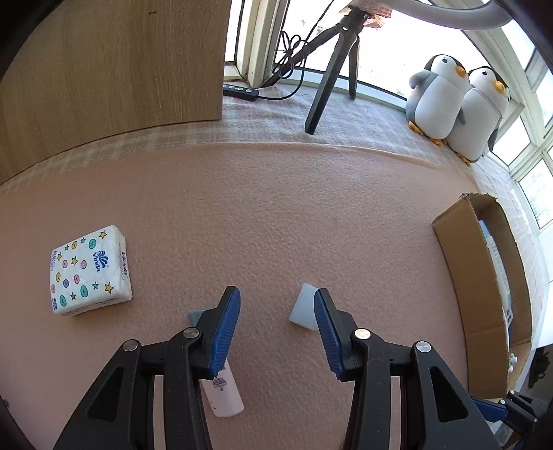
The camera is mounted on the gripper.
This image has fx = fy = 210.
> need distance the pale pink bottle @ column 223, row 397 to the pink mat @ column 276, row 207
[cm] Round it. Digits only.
16
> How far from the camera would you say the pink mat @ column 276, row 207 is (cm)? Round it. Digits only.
19
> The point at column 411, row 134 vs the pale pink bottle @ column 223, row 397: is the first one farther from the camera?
yes
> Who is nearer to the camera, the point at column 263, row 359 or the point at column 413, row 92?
point at column 263, row 359
